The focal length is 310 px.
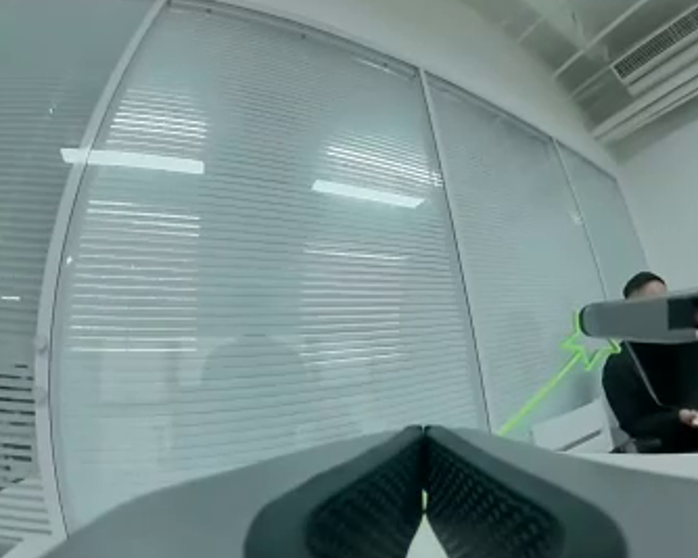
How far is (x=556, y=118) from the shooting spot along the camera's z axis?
1.882 metres

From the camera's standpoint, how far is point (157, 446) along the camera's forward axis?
22.50 inches

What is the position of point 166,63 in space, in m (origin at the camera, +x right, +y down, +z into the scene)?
(-0.567, -0.618, 0.789)

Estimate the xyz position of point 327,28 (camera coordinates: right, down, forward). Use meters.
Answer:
(-0.127, -0.986, 1.061)

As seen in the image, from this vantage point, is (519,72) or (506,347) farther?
(519,72)

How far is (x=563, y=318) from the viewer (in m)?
1.176

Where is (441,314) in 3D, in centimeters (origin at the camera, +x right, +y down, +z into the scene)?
(28.3, 11.2, 93.5)

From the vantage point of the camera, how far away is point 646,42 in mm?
1384

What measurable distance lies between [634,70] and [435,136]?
2.171 metres

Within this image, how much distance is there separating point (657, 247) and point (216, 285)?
10.418ft

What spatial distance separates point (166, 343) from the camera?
0.637 meters

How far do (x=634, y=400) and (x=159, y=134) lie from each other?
1.701 metres

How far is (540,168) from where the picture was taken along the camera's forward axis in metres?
1.488

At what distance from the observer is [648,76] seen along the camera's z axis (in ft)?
5.015

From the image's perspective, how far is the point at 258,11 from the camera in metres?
0.961

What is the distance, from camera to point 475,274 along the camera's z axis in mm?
1030

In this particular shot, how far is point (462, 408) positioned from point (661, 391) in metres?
0.785

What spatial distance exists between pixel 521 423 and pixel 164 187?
1264mm

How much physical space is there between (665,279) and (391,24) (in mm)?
2832

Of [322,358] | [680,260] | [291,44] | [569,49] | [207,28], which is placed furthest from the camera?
[569,49]

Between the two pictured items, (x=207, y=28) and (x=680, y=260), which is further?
(x=680, y=260)

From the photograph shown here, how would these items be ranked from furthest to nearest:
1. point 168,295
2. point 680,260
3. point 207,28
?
point 680,260
point 207,28
point 168,295
